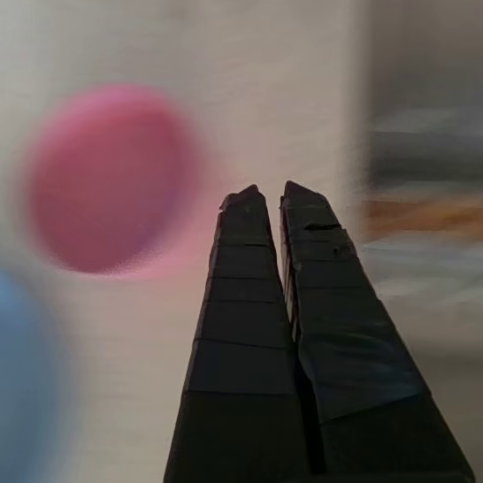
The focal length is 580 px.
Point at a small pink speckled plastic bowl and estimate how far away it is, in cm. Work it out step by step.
Position in the image: (111, 172)
Edges: (87, 273), (135, 86)
Span in pixels = √((135 − 87)² + (273 − 86)²) = 193 px
Physical span ≈ 11.9 cm
Depth = focal length × physical span / span in pixels = 580 × 11.9 / 193 = 35.8 cm
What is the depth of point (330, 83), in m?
0.357
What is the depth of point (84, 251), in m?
0.369
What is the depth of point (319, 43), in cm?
36.6
